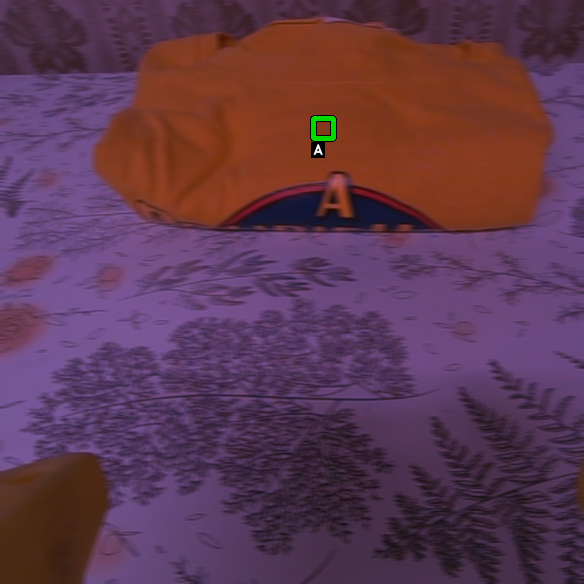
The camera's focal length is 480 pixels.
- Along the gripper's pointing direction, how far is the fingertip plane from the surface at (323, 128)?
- 17.6 cm more.
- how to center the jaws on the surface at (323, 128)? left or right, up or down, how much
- Move 0.7 cm left and 4.6 cm up to align with the surface at (323, 128).
